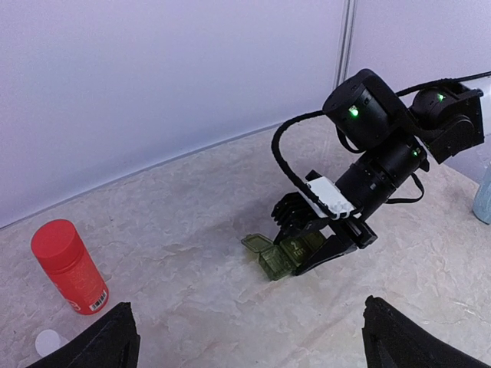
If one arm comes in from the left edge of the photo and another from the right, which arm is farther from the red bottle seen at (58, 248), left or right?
right
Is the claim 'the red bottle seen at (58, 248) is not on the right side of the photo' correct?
yes
